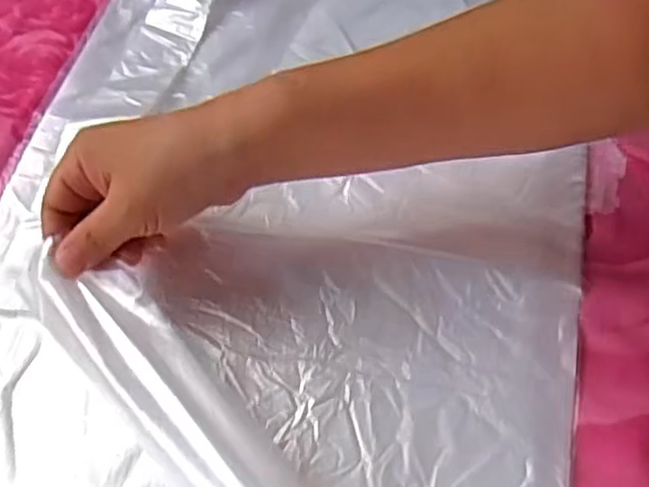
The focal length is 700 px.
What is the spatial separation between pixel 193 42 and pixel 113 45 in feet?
0.179

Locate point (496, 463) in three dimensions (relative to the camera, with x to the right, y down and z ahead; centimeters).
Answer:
(7.8, 10.0, 31.4)

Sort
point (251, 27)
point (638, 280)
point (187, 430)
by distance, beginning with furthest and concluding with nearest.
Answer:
point (251, 27) → point (638, 280) → point (187, 430)

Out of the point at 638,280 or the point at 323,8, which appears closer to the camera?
the point at 638,280

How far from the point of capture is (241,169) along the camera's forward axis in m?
0.323

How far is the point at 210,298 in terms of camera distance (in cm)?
36.8

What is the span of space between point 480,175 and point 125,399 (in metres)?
0.224

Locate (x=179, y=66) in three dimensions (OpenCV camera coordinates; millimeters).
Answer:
(-94, -114, 464)

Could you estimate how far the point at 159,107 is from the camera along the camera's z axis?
429mm

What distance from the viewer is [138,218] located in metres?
0.322

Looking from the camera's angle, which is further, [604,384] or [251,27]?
[251,27]

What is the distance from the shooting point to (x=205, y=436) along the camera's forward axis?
0.948ft

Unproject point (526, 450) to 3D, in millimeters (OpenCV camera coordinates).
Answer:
(92, 95, 316)

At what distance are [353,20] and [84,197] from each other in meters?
0.228

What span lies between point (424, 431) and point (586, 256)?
0.131 metres

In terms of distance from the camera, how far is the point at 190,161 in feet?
1.029

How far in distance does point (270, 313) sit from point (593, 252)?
17.3 centimetres

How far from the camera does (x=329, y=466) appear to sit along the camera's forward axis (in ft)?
1.046

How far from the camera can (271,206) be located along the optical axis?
0.395 m

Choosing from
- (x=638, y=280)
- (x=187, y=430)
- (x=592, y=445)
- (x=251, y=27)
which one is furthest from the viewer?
(x=251, y=27)

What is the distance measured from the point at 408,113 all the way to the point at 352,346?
0.117 m

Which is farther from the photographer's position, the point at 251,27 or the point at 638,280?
the point at 251,27

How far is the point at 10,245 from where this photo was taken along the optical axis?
386 millimetres
